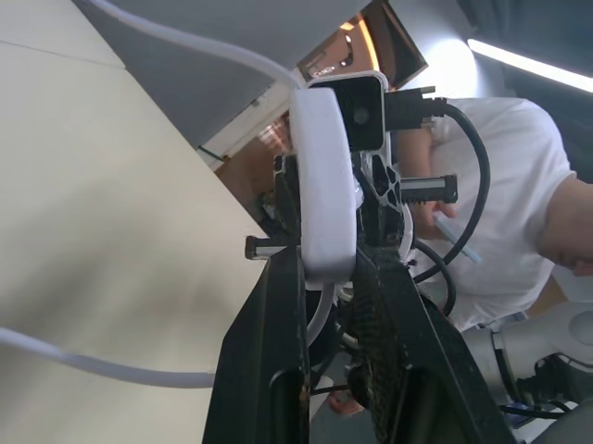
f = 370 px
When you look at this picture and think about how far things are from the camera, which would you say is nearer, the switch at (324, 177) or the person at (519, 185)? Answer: The switch is the nearer one.
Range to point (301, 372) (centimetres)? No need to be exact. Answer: I'd say 6 centimetres.
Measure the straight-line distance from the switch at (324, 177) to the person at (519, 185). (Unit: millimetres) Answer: Estimated: 865 millimetres.
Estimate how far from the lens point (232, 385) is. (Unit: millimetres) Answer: 60 millimetres, roughly.
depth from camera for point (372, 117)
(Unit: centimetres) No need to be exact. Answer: 18 centimetres or so.
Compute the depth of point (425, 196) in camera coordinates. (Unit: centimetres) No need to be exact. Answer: Maybe 20 centimetres.
